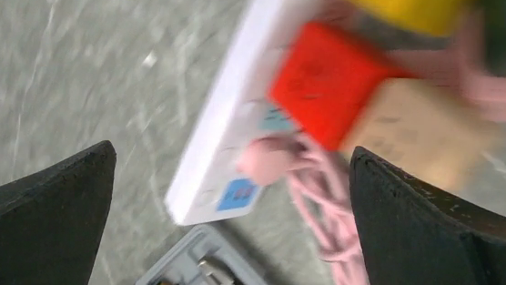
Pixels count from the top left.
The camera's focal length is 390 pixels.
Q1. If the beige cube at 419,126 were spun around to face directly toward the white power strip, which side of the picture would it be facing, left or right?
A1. Left

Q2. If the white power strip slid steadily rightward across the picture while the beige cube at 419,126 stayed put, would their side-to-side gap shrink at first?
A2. Yes

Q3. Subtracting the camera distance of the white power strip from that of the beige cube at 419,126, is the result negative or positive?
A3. Negative

